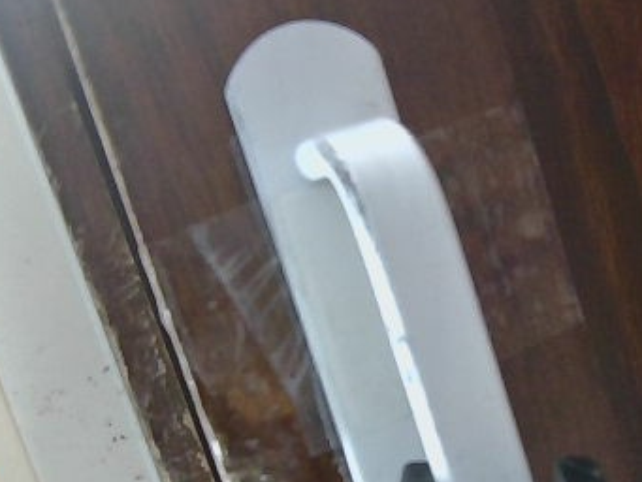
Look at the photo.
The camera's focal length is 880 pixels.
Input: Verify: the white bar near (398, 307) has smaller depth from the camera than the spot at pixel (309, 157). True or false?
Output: True.
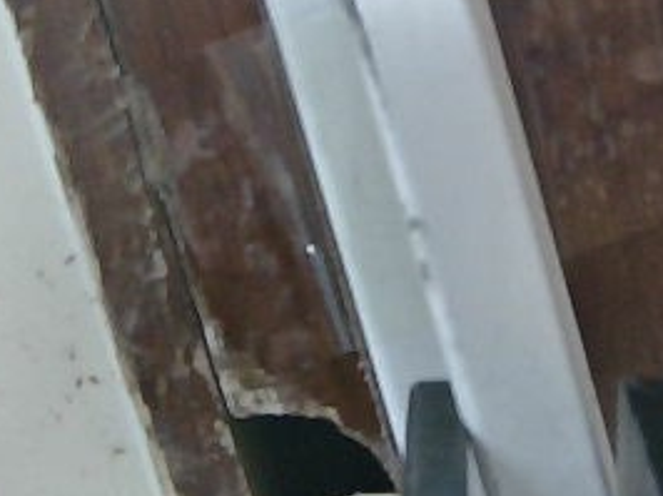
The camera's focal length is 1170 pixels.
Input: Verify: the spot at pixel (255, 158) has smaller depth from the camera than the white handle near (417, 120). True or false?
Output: False.
